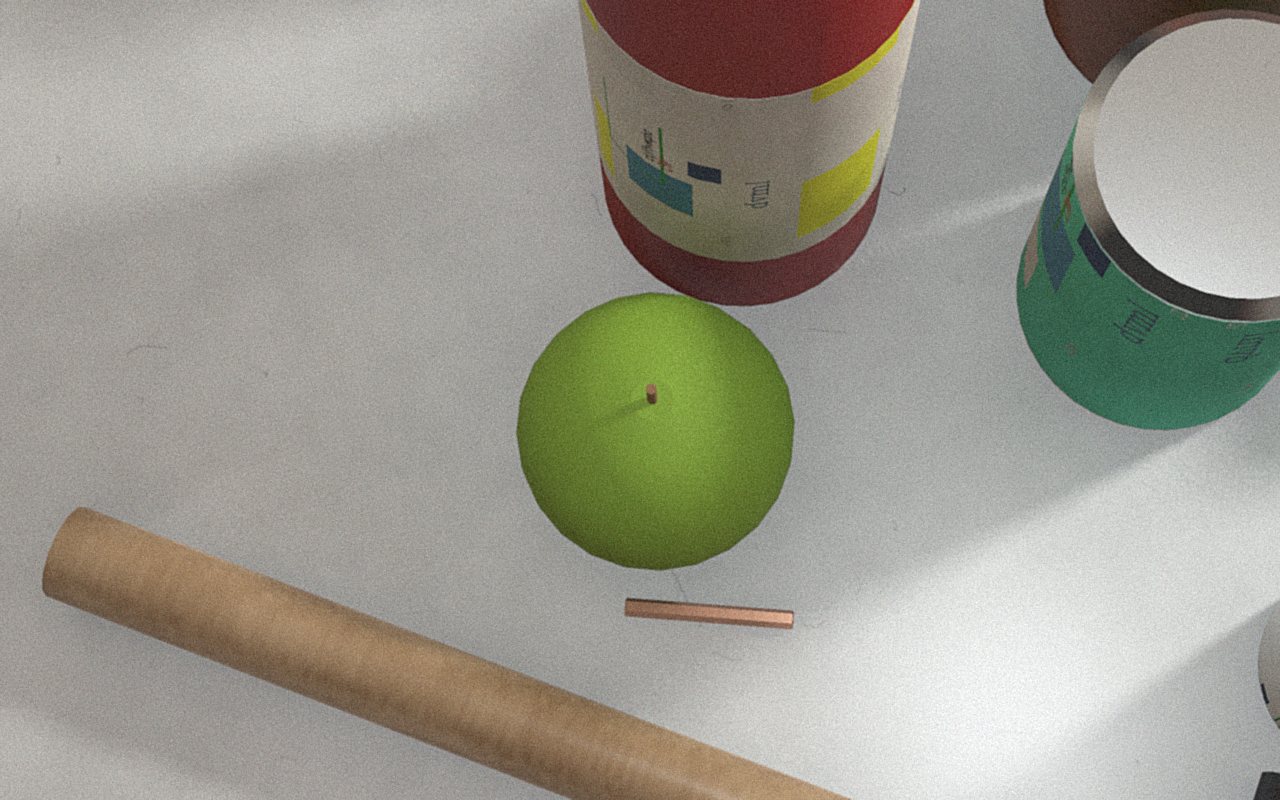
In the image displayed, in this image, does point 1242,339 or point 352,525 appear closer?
point 1242,339

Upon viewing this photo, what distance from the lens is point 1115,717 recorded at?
59.9 centimetres

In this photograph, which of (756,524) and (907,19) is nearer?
(907,19)

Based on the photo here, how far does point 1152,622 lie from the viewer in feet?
1.98

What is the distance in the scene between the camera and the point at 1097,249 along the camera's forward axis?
0.52m

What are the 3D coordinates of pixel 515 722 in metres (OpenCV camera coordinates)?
(-0.031, 0.080, 0.578)

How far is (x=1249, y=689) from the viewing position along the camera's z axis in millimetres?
600

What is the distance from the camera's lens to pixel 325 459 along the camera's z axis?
2.042 ft

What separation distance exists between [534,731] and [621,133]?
14.9cm

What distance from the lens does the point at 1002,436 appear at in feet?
2.03

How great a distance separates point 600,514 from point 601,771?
0.07 m

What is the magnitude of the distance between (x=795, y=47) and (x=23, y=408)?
0.27m

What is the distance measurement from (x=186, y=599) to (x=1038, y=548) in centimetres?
21.9

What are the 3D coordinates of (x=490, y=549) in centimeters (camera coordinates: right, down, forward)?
(-3.9, 3.9, 61.5)

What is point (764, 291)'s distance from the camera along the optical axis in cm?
61.7

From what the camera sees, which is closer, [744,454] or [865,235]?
[744,454]

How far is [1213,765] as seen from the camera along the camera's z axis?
59.5 centimetres
